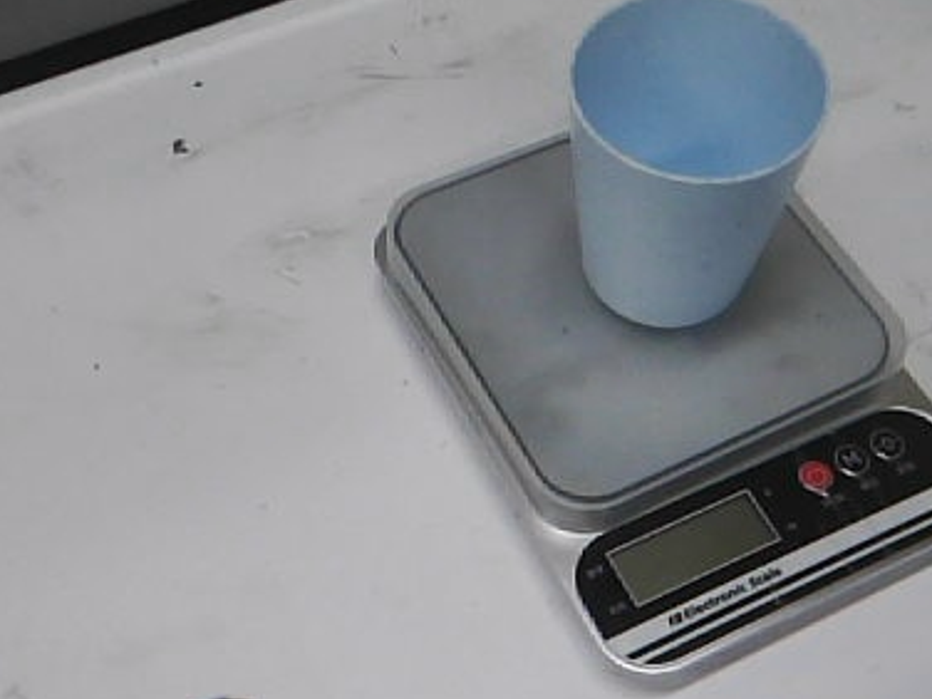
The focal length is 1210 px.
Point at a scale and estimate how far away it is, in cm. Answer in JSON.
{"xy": [722, 477], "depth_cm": 40.2}
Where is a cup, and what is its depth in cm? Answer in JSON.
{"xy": [700, 92], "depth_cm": 38.6}
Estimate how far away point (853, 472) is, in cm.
40.7
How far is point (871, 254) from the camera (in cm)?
48.0
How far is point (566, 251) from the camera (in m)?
0.425
